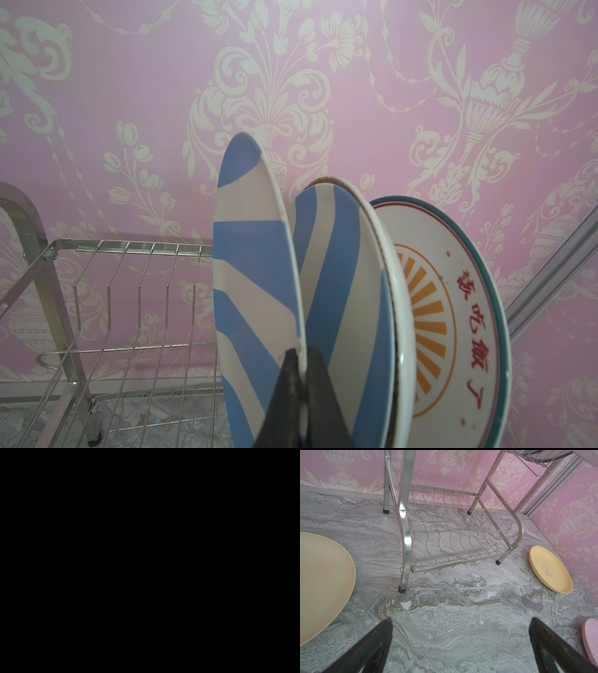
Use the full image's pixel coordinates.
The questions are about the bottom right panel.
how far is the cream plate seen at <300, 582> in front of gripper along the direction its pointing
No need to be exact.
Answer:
approximately 5 inches
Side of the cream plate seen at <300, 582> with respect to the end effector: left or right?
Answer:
left
